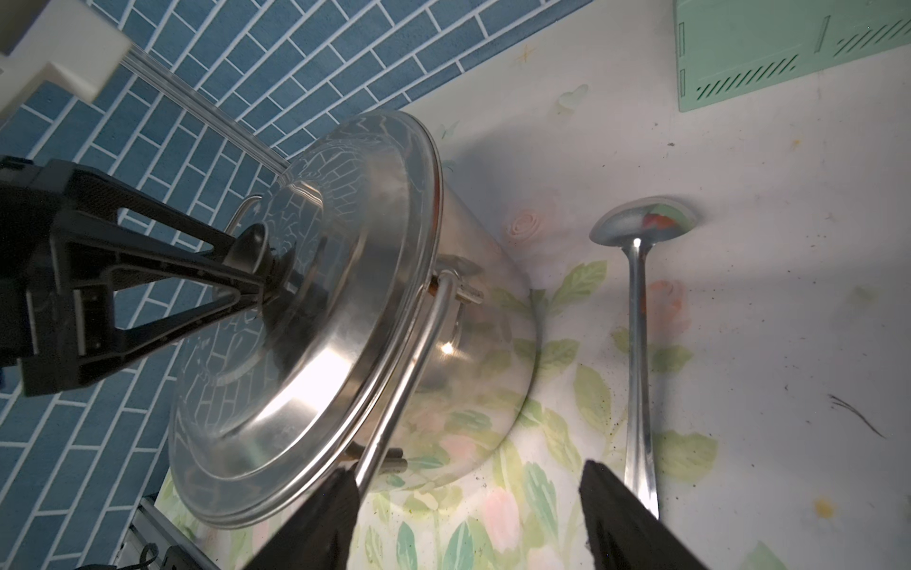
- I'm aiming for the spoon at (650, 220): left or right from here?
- Right
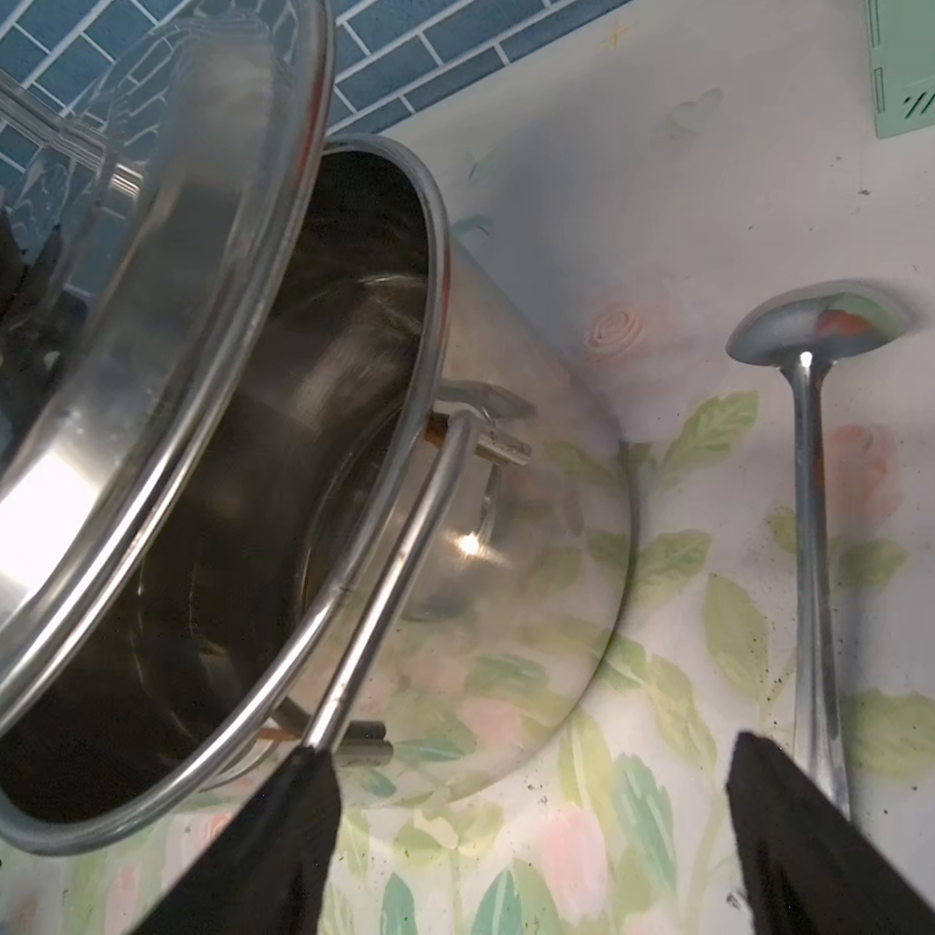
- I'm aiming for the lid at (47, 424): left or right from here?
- Left
